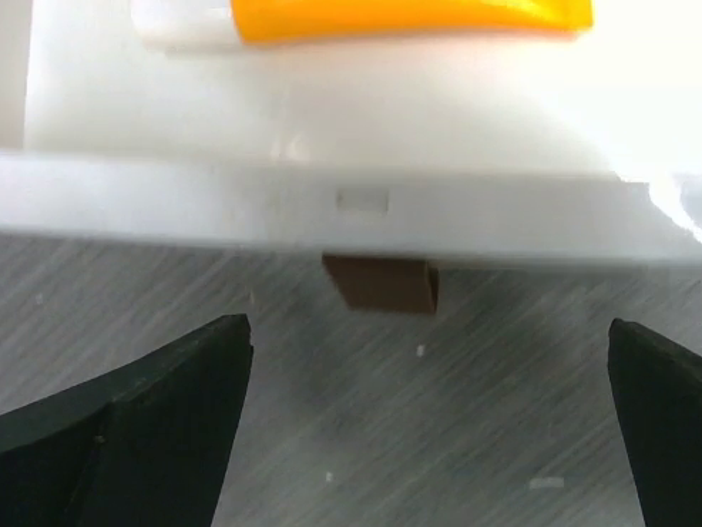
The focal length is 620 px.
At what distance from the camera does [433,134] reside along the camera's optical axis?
0.563 feet

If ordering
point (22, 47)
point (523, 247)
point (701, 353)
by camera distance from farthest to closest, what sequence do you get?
point (22, 47) → point (701, 353) → point (523, 247)

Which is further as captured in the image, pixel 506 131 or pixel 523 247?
pixel 506 131

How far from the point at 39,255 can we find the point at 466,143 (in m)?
0.133

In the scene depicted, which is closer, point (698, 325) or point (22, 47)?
point (698, 325)

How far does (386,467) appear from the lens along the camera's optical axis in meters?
0.175

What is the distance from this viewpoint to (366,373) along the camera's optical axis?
177 millimetres

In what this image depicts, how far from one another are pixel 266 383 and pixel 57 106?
0.104m

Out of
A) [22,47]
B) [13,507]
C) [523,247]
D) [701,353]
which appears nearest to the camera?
[13,507]

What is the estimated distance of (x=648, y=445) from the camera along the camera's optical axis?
0.378ft

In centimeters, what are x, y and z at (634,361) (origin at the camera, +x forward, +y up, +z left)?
(12.3, -2.1, -6.0)

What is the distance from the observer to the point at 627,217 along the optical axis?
91 mm

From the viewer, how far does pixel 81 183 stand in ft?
0.367

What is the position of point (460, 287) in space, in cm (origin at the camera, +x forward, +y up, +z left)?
(17.2, -0.7, -3.1)

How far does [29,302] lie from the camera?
0.200 meters

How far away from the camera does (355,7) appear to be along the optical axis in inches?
6.08

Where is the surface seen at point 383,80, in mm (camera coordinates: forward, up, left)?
(175, 52, -10)

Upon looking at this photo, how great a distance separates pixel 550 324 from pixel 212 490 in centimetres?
9.5

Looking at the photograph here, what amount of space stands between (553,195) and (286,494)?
0.126 m

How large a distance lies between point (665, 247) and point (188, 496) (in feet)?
0.311

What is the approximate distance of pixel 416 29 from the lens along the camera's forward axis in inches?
6.25

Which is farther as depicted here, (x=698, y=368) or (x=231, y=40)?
(x=231, y=40)

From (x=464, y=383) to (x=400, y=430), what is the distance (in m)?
0.023
